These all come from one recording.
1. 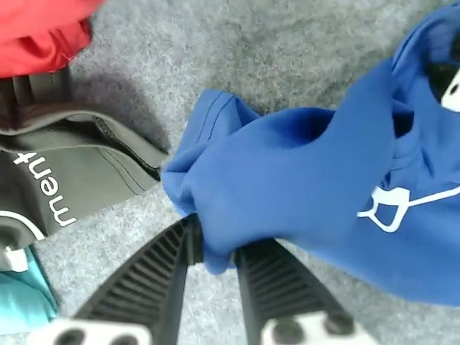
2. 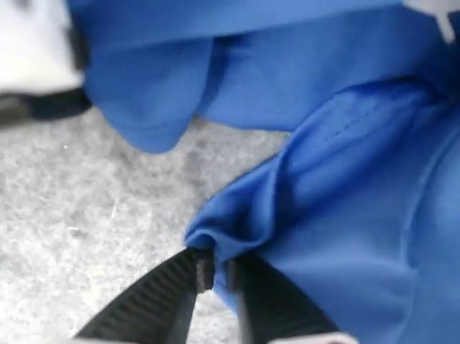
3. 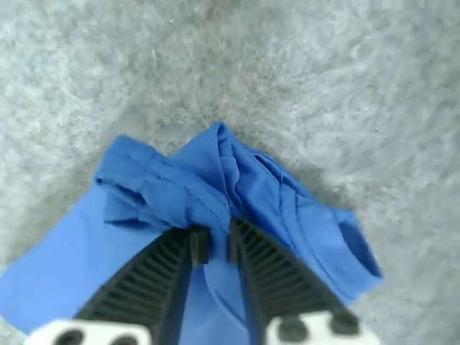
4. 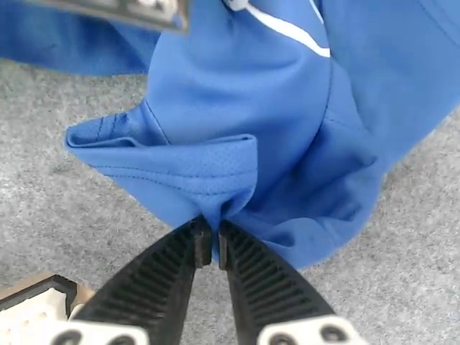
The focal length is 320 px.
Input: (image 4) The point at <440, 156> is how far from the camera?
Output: I'd estimate 20.8 cm.
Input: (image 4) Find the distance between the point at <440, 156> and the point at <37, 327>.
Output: Roughly 26.1 cm.
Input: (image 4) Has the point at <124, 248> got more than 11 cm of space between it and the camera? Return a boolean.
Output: True
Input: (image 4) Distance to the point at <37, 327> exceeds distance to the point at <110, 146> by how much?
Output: Something like 5.1 cm.
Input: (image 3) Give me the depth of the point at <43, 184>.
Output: It's about 18.2 cm away.
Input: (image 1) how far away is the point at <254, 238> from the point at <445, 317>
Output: About 19.0 cm, straight-line.
